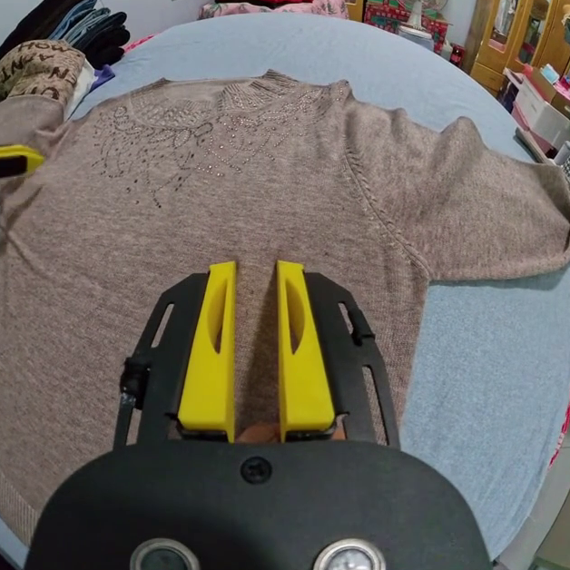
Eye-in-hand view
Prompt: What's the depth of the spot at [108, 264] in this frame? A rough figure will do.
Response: Estimated at 16cm.

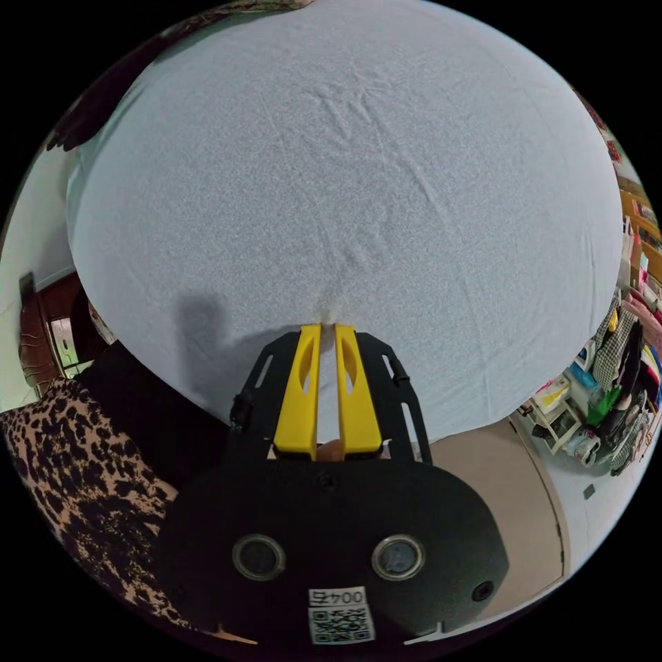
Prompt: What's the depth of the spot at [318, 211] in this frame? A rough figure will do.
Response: Estimated at 12cm.

